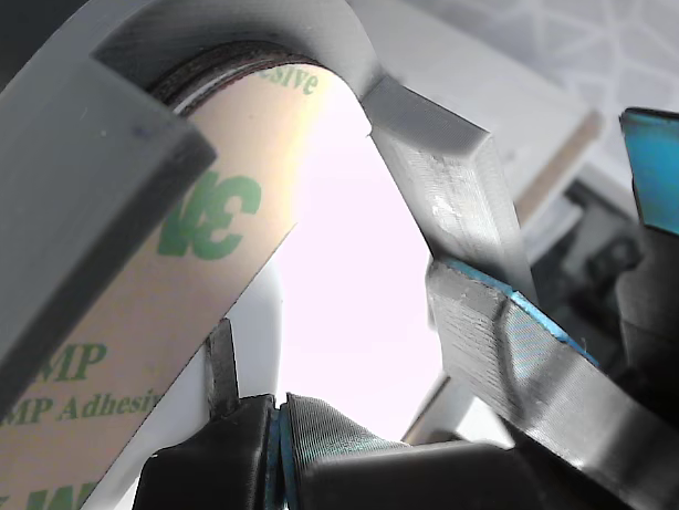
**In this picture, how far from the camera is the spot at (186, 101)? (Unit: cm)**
Looks like 8.5 cm.

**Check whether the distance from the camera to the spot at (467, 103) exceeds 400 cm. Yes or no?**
no

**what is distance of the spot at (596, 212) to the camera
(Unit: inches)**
The depth is 79.6 in.

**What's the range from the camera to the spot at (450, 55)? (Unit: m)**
1.741 m or so.

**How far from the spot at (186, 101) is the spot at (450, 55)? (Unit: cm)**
Around 174.1 cm, point to point.

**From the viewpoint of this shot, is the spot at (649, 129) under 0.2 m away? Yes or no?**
yes

